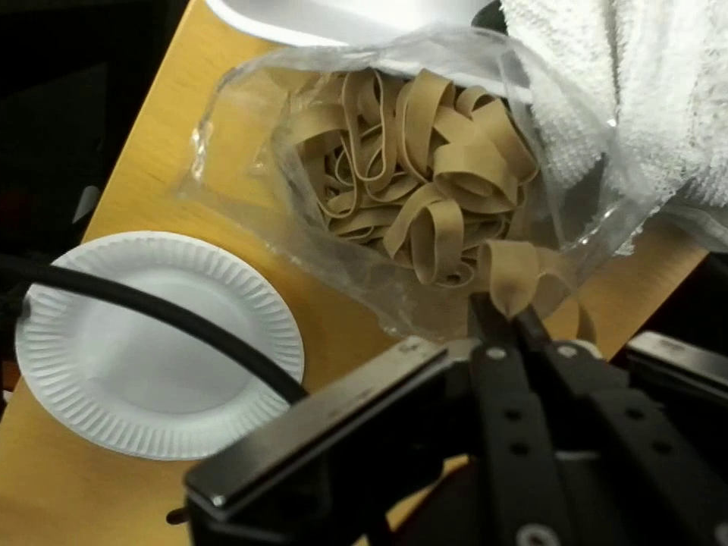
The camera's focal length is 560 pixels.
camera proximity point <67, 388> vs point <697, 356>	Point <697, 356>.
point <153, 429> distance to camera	520 mm.
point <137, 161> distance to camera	414 mm.
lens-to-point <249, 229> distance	429 mm.
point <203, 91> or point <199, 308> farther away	Point <199, 308>.
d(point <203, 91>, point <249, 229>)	102 mm.
